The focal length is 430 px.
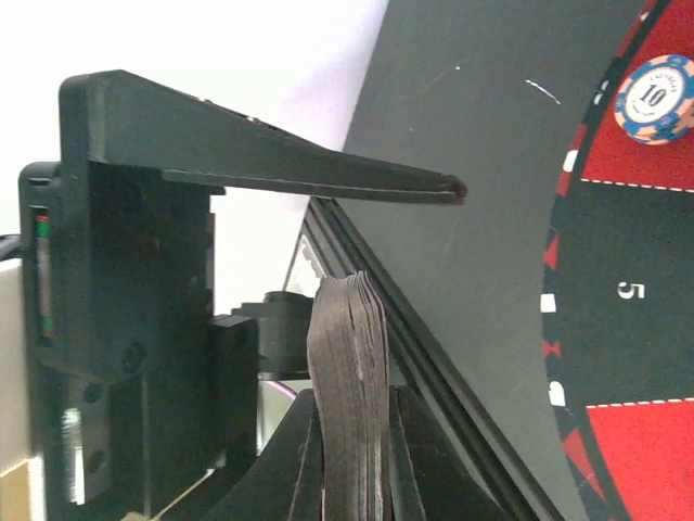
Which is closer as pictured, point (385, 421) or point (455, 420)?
point (385, 421)

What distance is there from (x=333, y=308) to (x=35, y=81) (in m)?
0.613

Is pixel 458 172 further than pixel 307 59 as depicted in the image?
No

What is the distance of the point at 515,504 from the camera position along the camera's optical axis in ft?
0.164

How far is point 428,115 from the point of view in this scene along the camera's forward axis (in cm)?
43.1

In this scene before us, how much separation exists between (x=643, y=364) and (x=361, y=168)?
22.0 centimetres

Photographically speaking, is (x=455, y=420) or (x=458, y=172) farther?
(x=458, y=172)

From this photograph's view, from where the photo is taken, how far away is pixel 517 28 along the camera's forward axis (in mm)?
330

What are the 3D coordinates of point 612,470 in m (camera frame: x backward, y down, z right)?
(-0.234, 0.116, 0.150)

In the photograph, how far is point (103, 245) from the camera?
9.5cm

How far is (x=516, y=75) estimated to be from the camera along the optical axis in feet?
1.073

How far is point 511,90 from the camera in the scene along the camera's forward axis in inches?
13.05

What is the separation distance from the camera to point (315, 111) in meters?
0.639

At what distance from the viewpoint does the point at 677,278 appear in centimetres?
21.4

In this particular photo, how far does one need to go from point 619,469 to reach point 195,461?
0.225 m

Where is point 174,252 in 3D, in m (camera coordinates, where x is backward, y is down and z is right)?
(-0.124, -0.003, -0.049)

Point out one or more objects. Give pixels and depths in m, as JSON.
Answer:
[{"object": "deck", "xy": [347, 326], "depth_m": 0.073}]

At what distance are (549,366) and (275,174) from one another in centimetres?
25.4
